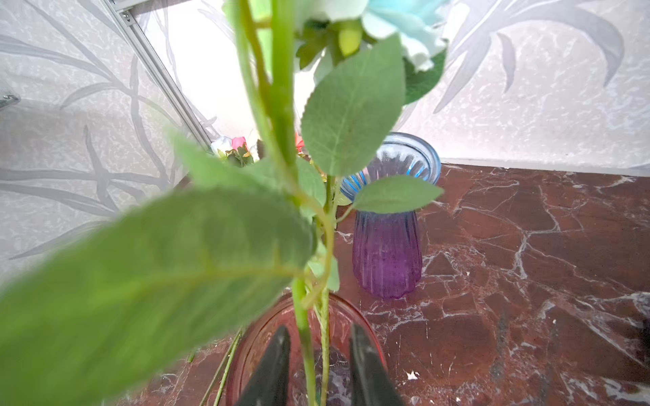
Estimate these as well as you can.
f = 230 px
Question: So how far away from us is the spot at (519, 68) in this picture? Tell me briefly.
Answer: The spot at (519, 68) sits about 38.5 cm away.

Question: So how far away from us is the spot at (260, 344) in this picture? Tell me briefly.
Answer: The spot at (260, 344) sits about 15.8 cm away.

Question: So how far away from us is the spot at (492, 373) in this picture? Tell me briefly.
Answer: The spot at (492, 373) sits about 27.9 cm away.

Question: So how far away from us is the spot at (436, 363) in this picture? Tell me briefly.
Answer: The spot at (436, 363) sits about 29.7 cm away.

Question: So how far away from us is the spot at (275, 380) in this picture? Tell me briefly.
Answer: The spot at (275, 380) sits about 6.9 cm away.

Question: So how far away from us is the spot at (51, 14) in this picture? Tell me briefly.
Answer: The spot at (51, 14) sits about 48.0 cm away.

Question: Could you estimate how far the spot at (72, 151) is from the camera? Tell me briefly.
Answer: 53.6 cm or so.

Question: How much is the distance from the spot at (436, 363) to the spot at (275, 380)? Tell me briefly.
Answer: Best guess: 31.9 cm.

